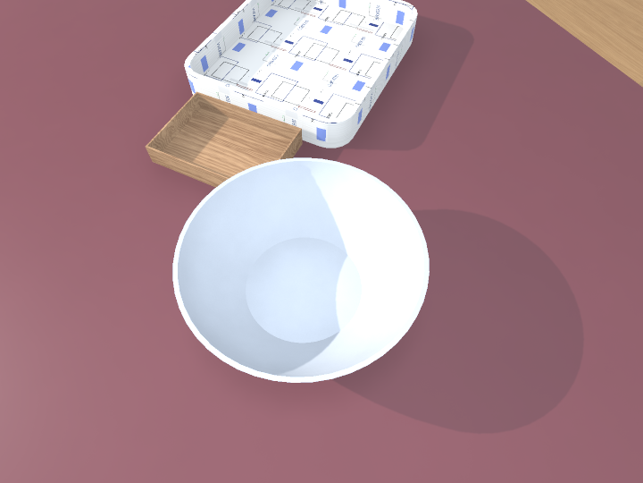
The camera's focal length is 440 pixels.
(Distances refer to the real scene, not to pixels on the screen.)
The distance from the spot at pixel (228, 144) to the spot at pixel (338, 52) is 19 centimetres.
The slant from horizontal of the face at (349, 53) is 0°.
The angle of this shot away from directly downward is 32°.
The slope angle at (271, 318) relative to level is 0°.
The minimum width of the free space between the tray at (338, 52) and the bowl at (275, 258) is 7 centimetres.
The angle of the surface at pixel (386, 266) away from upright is 42°.
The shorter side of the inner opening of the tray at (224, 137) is 8 centimetres.
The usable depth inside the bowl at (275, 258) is 6 centimetres.
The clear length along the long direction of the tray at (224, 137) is 12 centimetres.
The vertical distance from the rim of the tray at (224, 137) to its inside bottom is 2 centimetres.
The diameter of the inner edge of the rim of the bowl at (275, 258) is 18 centimetres.
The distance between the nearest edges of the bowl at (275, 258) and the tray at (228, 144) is 2 centimetres.
